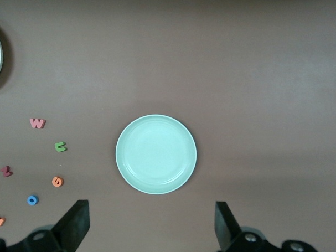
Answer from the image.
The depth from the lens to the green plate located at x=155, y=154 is 54.2 cm.
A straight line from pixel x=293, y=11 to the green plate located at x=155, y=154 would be 47.7 cm long.
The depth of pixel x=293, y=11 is 50.6 cm.
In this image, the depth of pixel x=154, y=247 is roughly 56.8 cm.
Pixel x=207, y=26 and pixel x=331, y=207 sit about 55.2 cm from each other.
